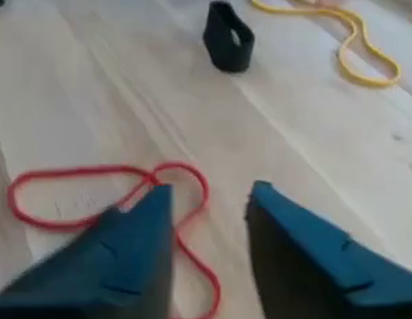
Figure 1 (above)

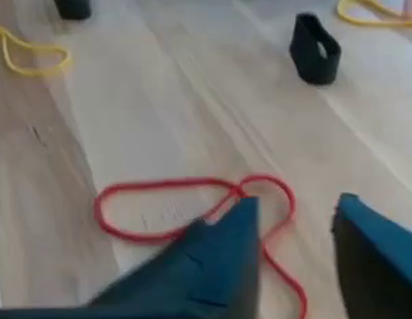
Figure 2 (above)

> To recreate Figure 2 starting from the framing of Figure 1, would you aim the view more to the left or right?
Left.
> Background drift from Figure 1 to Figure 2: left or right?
Right.
